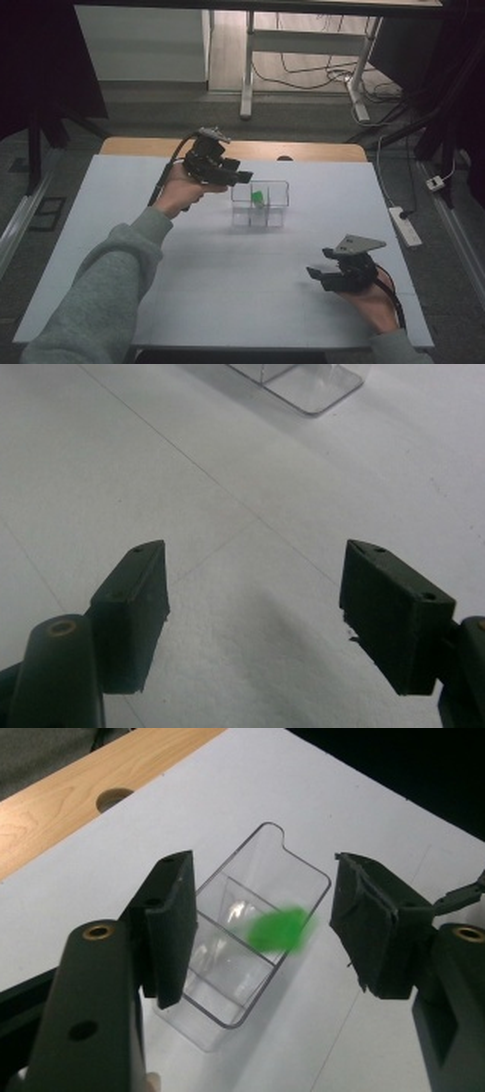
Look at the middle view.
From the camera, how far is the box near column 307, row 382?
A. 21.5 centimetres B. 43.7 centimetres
A
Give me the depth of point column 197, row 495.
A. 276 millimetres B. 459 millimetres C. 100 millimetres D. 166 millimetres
D
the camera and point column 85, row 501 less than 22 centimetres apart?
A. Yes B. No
A
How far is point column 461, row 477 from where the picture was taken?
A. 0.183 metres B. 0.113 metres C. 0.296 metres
A
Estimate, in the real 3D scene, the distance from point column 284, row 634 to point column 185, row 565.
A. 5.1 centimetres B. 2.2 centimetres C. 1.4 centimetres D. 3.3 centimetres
A
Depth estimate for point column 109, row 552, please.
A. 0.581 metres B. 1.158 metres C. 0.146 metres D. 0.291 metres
C
